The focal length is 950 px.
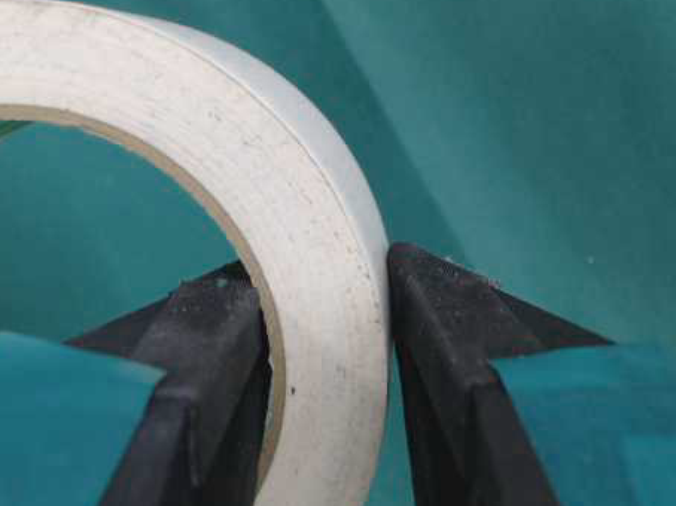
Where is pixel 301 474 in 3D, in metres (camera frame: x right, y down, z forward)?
(-0.005, 0.032, 0.137)

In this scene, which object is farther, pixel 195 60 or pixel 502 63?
pixel 502 63

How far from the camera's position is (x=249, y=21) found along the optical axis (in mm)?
342

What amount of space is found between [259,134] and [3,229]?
25.3cm

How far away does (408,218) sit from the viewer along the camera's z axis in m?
0.329

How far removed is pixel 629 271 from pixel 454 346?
0.758ft

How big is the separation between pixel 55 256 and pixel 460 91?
15.9 centimetres

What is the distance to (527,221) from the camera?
323 mm

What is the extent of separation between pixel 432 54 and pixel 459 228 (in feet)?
0.203

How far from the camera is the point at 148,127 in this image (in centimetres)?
12.5

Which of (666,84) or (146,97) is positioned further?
(666,84)

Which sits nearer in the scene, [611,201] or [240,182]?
[240,182]

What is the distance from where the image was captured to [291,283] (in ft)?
0.426

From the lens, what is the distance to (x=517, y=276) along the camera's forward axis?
32.3 centimetres

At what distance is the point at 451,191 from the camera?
327 millimetres

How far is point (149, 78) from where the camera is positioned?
0.123 meters

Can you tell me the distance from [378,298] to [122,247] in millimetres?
229

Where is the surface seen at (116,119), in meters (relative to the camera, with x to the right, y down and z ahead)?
(-0.029, -0.018, 0.125)

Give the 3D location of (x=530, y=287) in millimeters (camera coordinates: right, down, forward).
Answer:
(65, 12, 322)

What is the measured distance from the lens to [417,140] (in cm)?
33.0
